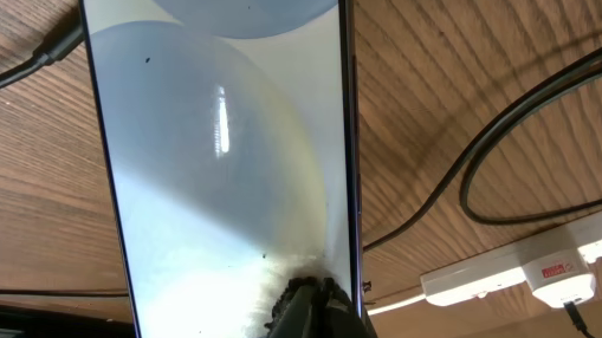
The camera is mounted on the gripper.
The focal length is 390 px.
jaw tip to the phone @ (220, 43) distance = 2.7 in.
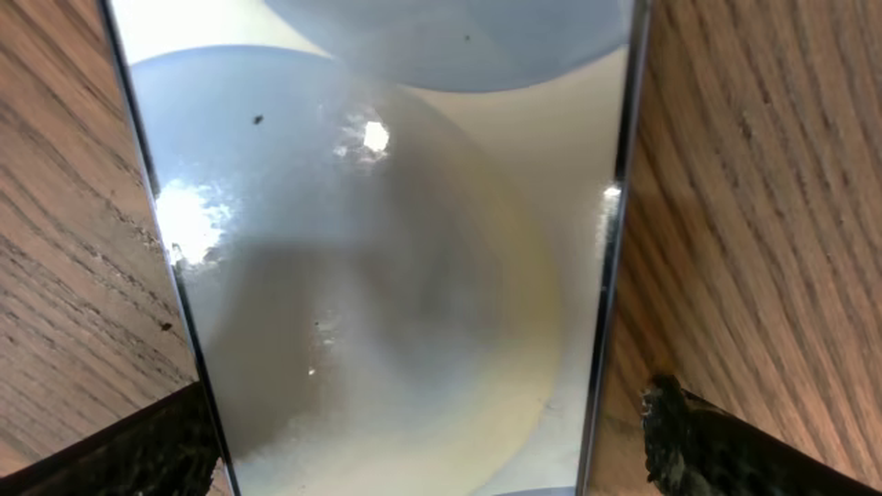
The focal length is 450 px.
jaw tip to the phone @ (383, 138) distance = 2.2 in.
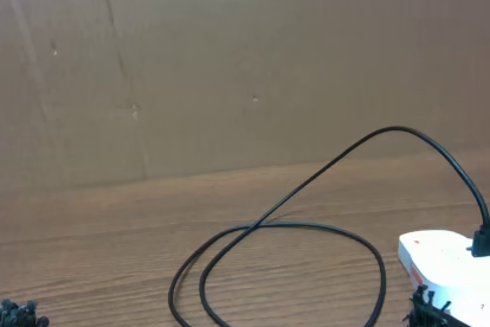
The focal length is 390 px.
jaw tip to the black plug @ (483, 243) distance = 10.5 in.
